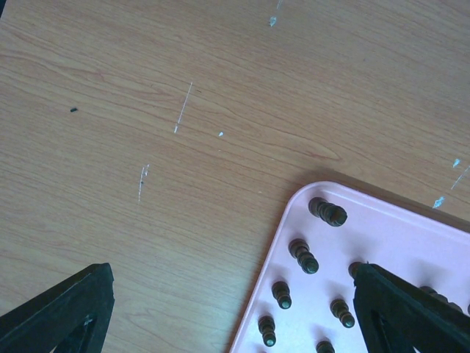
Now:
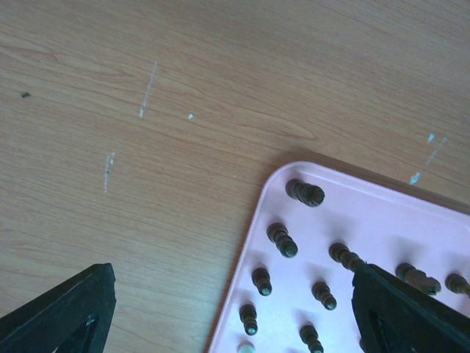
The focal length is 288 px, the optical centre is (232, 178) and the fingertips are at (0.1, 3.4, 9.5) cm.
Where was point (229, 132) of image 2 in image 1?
[257, 150]
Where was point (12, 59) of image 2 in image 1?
[64, 77]
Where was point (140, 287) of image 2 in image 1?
[166, 292]
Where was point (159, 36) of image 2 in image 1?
[196, 59]
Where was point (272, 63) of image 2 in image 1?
[300, 86]
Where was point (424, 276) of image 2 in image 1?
[446, 300]
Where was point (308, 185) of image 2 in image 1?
[331, 205]
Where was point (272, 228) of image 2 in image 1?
[294, 244]
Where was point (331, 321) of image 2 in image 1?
[348, 338]
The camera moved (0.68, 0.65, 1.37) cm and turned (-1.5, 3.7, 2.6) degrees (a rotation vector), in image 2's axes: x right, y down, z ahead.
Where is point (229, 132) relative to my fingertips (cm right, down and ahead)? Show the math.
Same point in image 1: (257, 150)
Lens distortion: small
Corrected for the turn = (257, 150) rotated by (1.5, -3.7, -2.6) degrees = (237, 142)
Disparity in y = 142 - 132 = 10 px
Pixels from centre = 142 - 178 = -36 px
Depth = (focal length * move down - pixels from centre * move ahead) / disparity = (288 * 0.65 - (-36) * 1.37) / 10 = (187.2 - (-49.32)) / 10 = 236.52 / 10 = 23.7 cm
Right of the camera = (x - centre x) * depth / focal length = (229 - 232) * 23.7 / 288 = -0.2 cm
Down from the camera = (y - centre y) * depth / focal length = (132 - 178) * 23.7 / 288 = -3.8 cm
Offset = (right, down, depth) - fingertips = (-0.2, -3.8, 23.7) - (0.1, 3.4, 9.5) = (-0.3, -7.2, 14.2) cm
Between the fingers? no
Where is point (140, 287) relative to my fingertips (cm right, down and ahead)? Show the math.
Same point in image 1: (166, 292)
Lens distortion: small
Corrected for the turn = (166, 292) rotated by (1.5, -3.7, -2.6) degrees = (152, 288)
Disparity in x = 152 - 140 = 12 px
Pixels from centre = 152 - 232 = -80 px
Depth = (focal length * move right - pixels from centre * move ahead) / disparity = (288 * 0.68 - (-80) * 1.37) / 12 = (195.84 - (-109.6)) / 12 = 305.44 / 12 = 25.5 cm
Right of the camera = (x - centre x) * depth / focal length = (140 - 232) * 25.5 / 288 = -8.1 cm
Down from the camera = (y - centre y) * depth / focal length = (287 - 178) * 25.5 / 288 = 9.7 cm
Offset = (right, down, depth) - fingertips = (-8.1, 9.7, 25.5) - (0.1, 3.4, 9.5) = (-8.2, 6.3, 16.0) cm
Between the fingers? no
